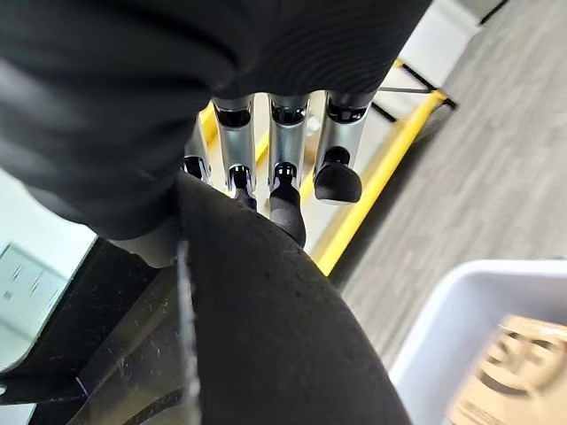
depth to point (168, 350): 14 cm
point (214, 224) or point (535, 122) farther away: Point (535, 122)
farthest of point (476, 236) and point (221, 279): Point (476, 236)
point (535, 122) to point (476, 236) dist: 43 cm
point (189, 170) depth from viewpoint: 15 cm
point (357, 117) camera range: 13 cm
